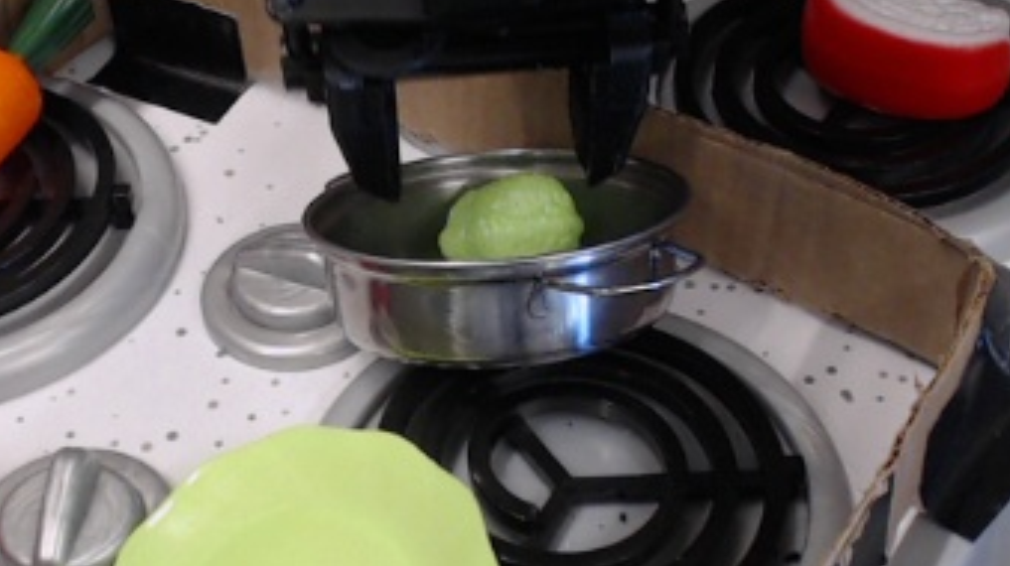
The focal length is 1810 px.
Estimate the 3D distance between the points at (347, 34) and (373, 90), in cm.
1.5
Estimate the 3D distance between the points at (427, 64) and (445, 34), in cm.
0.9
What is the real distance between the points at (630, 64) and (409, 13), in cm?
5.5
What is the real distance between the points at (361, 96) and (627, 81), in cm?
6.5
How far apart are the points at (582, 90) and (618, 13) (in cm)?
4.1
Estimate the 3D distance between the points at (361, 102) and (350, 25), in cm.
1.9
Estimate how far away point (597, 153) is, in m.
0.465
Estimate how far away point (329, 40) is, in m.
0.436
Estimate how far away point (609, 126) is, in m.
0.455
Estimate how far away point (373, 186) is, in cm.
47.0
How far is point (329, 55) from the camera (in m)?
0.438
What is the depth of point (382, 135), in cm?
45.2
